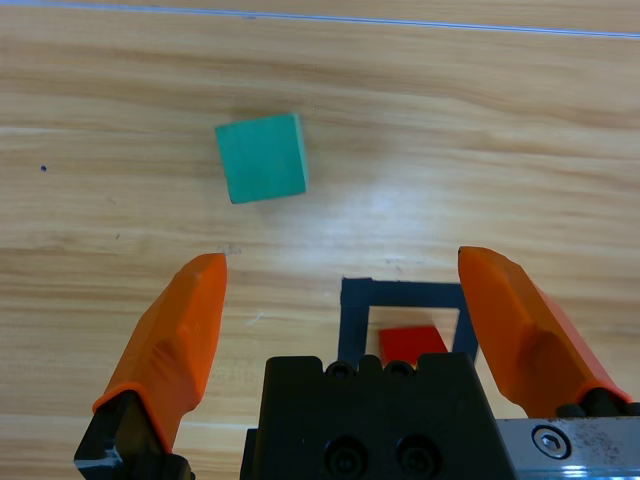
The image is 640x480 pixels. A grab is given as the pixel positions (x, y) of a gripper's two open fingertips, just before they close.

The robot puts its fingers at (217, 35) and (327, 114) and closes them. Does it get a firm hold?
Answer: No

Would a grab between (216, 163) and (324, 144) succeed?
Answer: Yes

